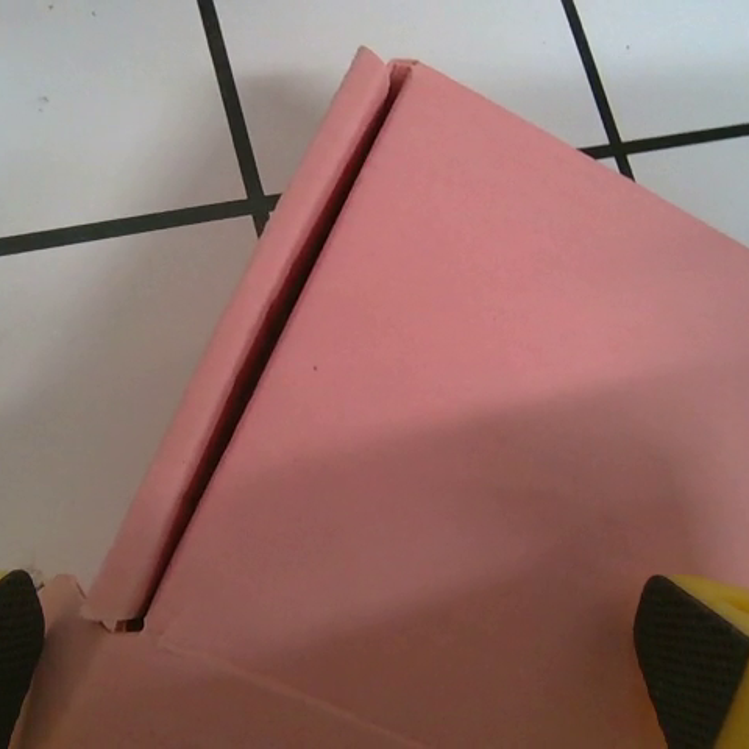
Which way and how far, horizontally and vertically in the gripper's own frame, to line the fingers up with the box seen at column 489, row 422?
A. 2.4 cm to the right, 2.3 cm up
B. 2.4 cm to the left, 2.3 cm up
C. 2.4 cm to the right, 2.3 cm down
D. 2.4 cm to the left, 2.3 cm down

A

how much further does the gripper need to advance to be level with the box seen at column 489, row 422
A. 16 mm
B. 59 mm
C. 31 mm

A

